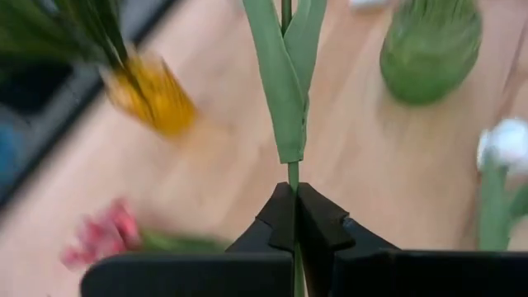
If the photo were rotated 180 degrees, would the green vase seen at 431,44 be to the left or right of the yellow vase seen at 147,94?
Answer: left
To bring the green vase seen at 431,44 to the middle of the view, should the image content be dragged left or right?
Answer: left
